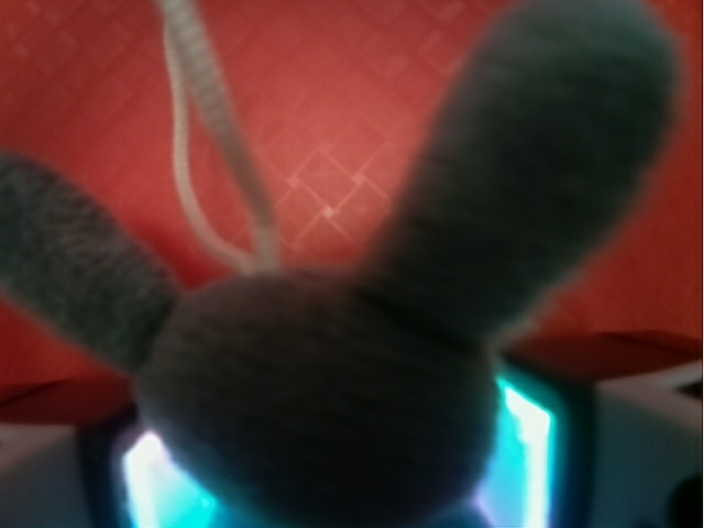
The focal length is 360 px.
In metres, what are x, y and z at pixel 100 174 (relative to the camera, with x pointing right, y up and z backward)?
(-0.047, 0.019, -0.071)

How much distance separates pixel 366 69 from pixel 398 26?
0.039ft

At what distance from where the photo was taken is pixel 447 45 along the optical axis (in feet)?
0.24

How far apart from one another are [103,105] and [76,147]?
0.01 m

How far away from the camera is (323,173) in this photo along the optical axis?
7.2 centimetres

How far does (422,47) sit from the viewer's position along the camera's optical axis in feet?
0.24

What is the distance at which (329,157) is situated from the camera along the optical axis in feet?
0.24

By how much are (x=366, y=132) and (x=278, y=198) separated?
0.02 m

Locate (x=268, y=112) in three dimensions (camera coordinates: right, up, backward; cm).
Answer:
(-1.3, 3.1, -7.2)

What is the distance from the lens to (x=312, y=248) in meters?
0.07

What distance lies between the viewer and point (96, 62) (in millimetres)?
71

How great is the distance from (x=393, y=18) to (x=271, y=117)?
0.03 meters

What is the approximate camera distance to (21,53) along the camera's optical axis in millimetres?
71

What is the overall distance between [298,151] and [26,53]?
0.214 ft

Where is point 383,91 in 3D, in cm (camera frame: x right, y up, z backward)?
(1.0, 3.6, -7.3)

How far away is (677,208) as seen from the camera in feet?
0.22

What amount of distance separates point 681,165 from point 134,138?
0.11 metres

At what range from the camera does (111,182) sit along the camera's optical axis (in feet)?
0.23
